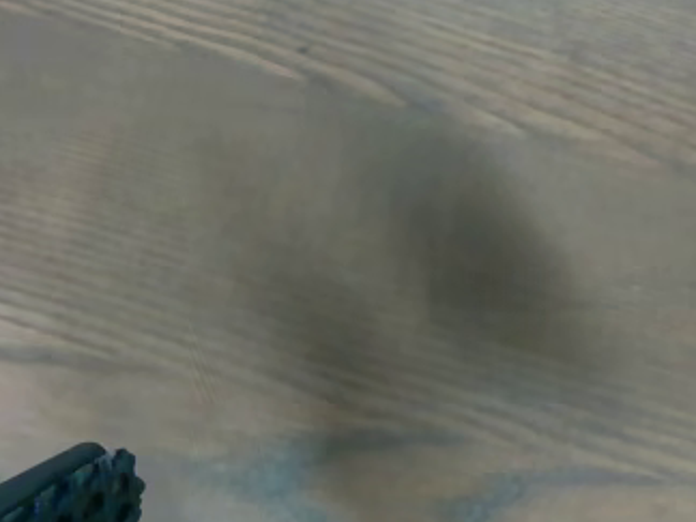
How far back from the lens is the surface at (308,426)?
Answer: 0.335 m
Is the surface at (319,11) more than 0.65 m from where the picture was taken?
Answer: no
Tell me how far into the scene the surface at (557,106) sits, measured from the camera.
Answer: 0.411 m
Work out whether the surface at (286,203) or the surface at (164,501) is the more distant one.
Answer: the surface at (286,203)
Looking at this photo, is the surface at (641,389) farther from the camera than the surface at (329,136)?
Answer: no
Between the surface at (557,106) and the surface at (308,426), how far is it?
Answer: 0.237 m
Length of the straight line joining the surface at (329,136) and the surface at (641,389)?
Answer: 0.218 m
